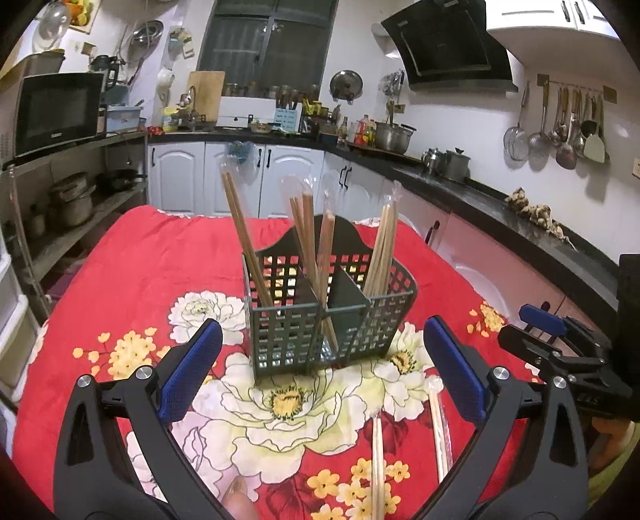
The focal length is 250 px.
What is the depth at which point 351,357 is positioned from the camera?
27.7cm

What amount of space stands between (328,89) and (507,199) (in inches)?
71.13

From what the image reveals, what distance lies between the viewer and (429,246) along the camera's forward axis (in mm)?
681

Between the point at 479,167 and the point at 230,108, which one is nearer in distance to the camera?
the point at 479,167

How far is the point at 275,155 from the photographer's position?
1540 millimetres

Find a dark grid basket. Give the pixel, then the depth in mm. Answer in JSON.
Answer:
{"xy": [297, 332], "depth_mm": 222}

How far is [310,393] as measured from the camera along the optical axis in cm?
23.3

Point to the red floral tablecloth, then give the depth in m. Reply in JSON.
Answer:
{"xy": [132, 259], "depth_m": 0.356}

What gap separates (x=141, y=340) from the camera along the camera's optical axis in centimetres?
23.3

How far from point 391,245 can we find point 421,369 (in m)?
0.168

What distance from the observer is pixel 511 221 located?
48.1cm

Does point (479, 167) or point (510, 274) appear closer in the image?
point (510, 274)

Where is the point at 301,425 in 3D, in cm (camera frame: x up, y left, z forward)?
(-16.6, 1.8, 19.7)

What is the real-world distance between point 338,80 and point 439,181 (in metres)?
1.596

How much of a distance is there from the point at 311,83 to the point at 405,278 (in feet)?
7.349

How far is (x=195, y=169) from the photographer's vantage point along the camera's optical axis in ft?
4.708

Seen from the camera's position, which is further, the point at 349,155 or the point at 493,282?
the point at 349,155

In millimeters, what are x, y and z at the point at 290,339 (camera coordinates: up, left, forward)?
(-80, 28, 224)

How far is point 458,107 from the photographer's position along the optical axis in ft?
3.533
